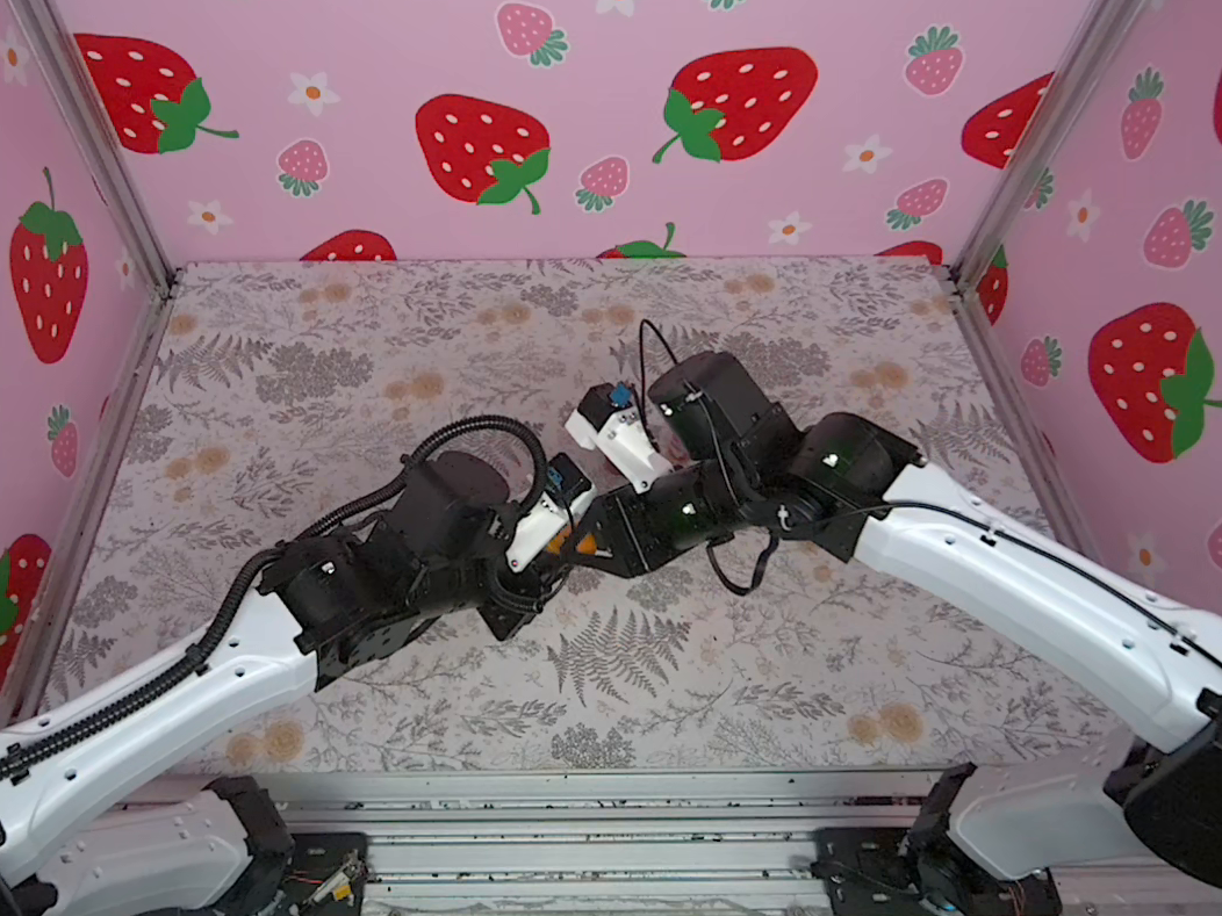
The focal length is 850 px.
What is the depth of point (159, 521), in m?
0.98
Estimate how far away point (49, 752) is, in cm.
42.8
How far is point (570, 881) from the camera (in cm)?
76.9
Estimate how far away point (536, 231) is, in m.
1.22
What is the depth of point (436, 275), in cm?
123.8
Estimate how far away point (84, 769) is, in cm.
43.4
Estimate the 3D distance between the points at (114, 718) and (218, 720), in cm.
6.1
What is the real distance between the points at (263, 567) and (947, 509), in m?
0.42
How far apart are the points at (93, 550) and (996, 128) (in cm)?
122.1
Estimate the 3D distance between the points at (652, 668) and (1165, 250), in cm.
69.5
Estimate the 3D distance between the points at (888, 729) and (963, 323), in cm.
62.1
